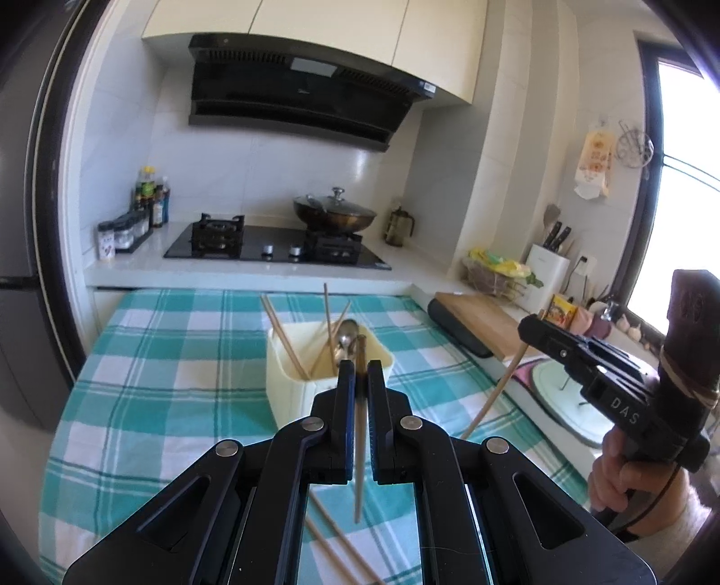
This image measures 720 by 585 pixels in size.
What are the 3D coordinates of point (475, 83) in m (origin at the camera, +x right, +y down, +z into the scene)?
(0.490, -0.889, 0.817)

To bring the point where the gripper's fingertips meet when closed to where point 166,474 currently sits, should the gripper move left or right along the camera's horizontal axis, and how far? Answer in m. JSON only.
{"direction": "left", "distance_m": 0.245}

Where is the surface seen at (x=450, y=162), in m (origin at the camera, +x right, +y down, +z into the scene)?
(0.392, -0.571, 1.024)

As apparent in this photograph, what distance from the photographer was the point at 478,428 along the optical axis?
442 millimetres

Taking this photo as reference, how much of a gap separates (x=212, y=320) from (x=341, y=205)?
0.60 m

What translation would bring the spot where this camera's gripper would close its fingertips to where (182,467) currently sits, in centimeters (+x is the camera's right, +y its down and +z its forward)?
(-22.8, 18.7, 12.8)

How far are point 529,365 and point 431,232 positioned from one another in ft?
2.47

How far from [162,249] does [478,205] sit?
1132 mm

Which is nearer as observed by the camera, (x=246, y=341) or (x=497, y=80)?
(x=246, y=341)

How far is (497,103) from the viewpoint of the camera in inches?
30.39

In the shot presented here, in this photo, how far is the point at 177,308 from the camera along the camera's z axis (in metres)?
0.56

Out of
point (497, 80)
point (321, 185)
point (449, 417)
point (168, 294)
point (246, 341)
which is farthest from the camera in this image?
point (321, 185)

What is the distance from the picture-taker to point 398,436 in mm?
72

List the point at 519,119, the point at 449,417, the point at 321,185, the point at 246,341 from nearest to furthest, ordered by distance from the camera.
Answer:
the point at 449,417, the point at 246,341, the point at 519,119, the point at 321,185

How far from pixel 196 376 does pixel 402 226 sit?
43.84 inches

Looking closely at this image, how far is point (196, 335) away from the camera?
509 millimetres

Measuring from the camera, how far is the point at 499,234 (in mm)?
1026

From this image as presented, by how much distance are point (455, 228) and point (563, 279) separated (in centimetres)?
47.7

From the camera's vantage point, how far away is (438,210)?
110.8 centimetres

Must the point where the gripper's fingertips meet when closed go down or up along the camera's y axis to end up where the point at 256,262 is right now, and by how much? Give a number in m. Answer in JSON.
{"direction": "up", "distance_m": 0.139}

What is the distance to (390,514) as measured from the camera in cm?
27.7

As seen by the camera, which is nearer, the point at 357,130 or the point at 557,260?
the point at 557,260

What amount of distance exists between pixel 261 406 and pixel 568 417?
55.8 centimetres

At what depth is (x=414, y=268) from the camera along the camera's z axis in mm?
1042

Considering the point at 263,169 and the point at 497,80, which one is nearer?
the point at 497,80

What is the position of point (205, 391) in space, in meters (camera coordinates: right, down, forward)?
(-0.250, 0.154, 0.391)

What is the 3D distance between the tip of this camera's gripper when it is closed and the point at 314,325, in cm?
31.1
